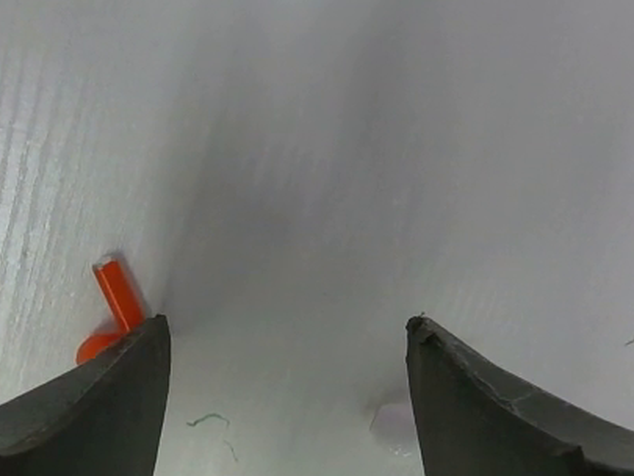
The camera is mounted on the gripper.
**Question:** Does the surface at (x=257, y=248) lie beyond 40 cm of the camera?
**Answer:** no

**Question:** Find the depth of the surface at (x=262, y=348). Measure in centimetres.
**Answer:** 15.8 cm

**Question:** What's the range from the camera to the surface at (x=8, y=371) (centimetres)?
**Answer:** 14.7 cm

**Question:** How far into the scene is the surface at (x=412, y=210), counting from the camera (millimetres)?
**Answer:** 158 mm

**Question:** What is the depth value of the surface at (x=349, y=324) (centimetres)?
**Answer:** 16.1 cm

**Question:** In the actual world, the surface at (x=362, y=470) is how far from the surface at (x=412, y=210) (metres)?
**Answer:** 0.075 m

